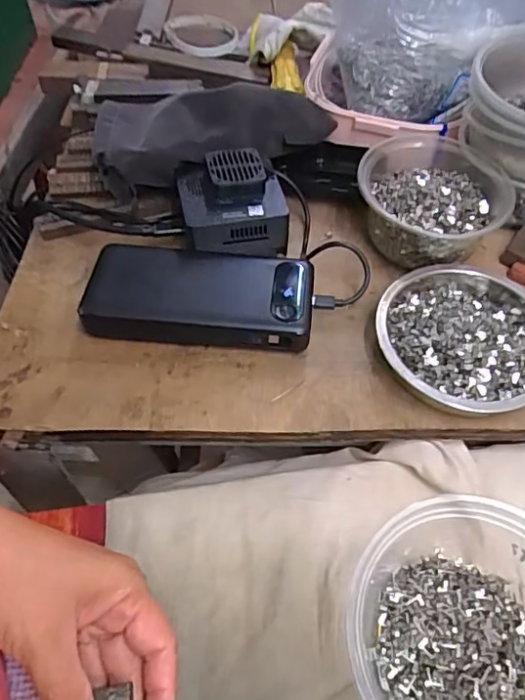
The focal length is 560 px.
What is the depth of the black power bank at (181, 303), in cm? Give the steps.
Opposite edges: (84, 288), (314, 309)
Physical span ≈ 16.4 cm
Span in pixels = √((314 - 84)² + (309 - 288)²) = 231 px
Distance = focal length × physical span / span in pixels = 560 × 16.4 / 231 = 39.8 cm
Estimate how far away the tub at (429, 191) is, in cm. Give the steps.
Opposite edges: (359, 192), (515, 192)
Physical span ≈ 12.3 cm
Span in pixels = 515 - 359 = 156 px
Distance = focal length × physical span / span in pixels = 560 × 12.3 / 156 = 44.2 cm
